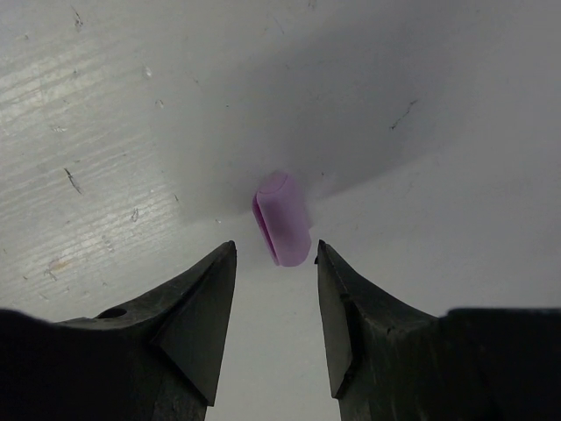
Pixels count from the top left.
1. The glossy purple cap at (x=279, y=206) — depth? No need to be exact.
Approx. 15 centimetres
